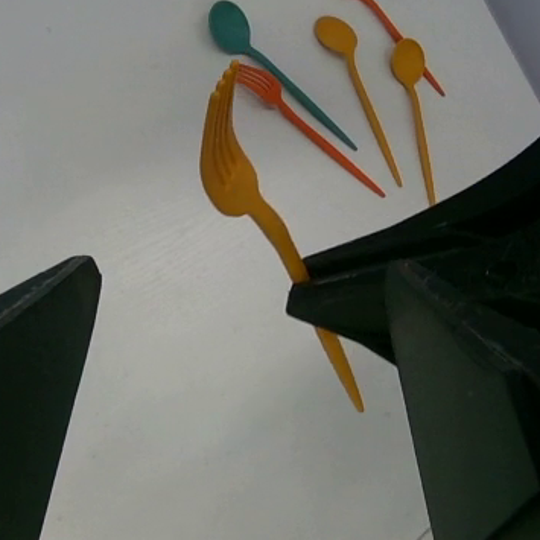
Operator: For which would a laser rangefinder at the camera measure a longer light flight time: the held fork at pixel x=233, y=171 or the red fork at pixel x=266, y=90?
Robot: The red fork
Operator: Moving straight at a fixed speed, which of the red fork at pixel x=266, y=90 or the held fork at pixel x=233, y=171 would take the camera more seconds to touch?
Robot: The red fork
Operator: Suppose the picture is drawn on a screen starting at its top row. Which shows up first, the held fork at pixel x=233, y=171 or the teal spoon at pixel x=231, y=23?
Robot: The teal spoon
